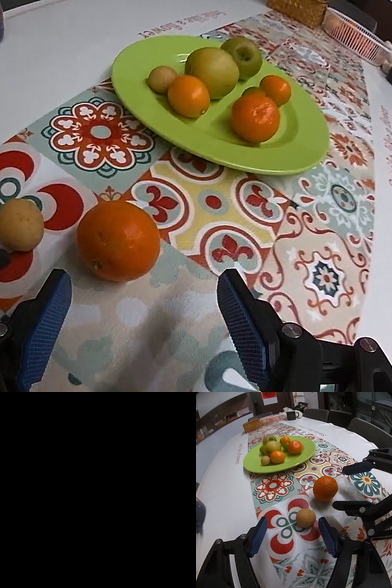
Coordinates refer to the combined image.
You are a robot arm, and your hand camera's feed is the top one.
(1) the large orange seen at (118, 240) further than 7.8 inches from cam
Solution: No.
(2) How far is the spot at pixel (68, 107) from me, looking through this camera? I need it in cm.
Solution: 21.3 centimeters.
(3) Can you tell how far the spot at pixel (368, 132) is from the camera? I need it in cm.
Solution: 34.9 centimeters.
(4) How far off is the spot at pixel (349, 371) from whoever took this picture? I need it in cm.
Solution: 6.9 centimeters.
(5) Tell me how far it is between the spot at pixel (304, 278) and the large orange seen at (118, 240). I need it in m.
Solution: 0.128 meters.
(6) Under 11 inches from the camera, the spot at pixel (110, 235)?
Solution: Yes.
